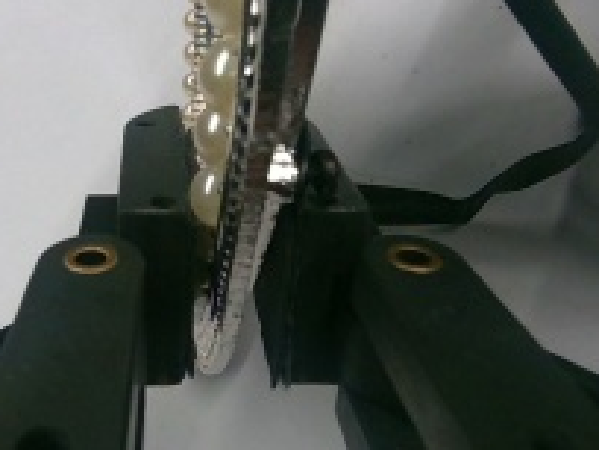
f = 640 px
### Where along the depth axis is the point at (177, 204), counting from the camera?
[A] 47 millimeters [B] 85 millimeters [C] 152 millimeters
B

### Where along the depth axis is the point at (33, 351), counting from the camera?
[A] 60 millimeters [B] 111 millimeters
A

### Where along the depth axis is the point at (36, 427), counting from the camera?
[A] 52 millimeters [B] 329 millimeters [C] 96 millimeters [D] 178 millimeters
A

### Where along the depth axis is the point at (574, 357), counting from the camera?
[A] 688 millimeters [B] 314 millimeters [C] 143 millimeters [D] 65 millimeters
C

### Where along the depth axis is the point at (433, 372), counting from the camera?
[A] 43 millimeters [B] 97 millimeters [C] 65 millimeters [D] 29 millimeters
C

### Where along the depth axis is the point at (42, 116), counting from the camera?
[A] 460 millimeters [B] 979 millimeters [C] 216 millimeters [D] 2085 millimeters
C

